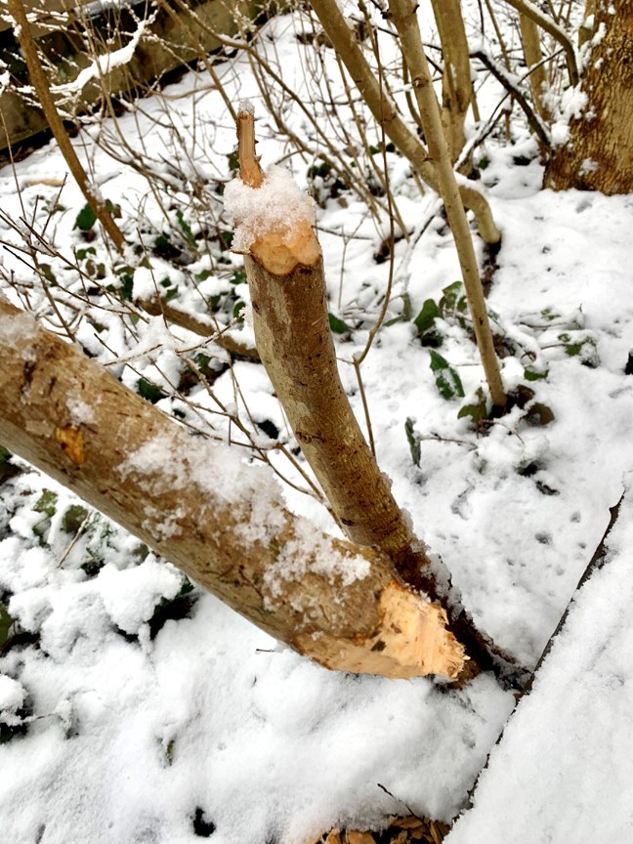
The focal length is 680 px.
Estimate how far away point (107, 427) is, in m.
0.381
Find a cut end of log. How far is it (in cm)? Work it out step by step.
Location: (393, 642)
Opposite edges: (299, 650), (453, 636)
Apparent size = sqrt((453 - 299)^2 + (650 - 636)^2) = 155 px
Real size: about 11.0 cm
Depth = focal length * real size / apparent size = 680 * 11.0 / 155 = 48.3 cm
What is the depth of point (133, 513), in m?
0.394
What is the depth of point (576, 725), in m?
0.535
